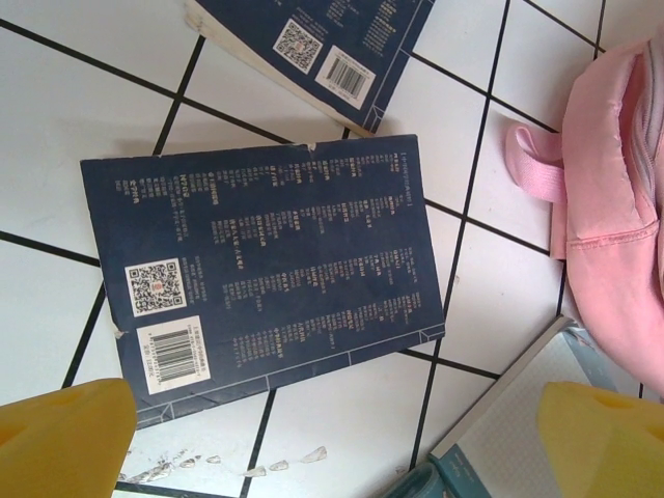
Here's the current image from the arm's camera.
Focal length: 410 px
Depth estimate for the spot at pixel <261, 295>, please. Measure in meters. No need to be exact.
About 0.22 meters.

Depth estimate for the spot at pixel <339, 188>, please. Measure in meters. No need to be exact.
About 0.24 meters.

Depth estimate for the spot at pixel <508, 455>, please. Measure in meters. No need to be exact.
About 0.27 meters.

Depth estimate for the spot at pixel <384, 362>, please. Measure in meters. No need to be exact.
About 0.25 meters.

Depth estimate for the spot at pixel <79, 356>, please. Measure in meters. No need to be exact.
About 0.20 meters.

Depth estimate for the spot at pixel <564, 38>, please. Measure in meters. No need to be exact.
About 0.35 meters.

